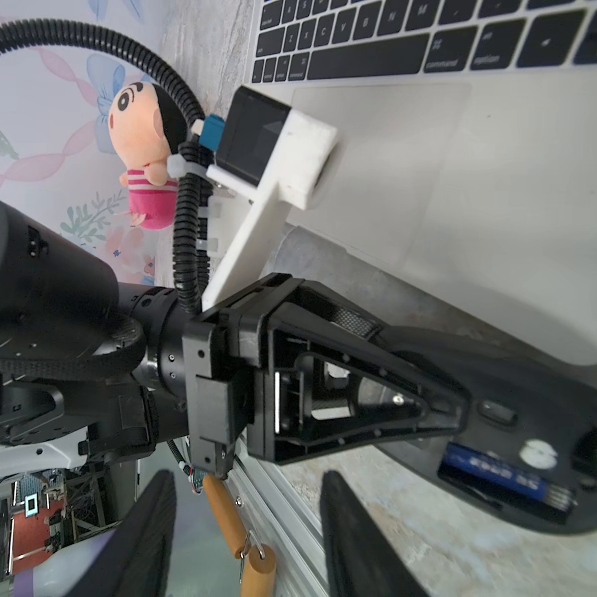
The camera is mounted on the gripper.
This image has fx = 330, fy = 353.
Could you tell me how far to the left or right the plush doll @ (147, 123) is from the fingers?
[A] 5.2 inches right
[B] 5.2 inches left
B
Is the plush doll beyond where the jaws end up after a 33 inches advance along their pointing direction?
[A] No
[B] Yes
A
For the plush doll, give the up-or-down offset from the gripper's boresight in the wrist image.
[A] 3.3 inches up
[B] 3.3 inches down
A
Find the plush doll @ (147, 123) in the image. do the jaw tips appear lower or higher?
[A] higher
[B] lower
B
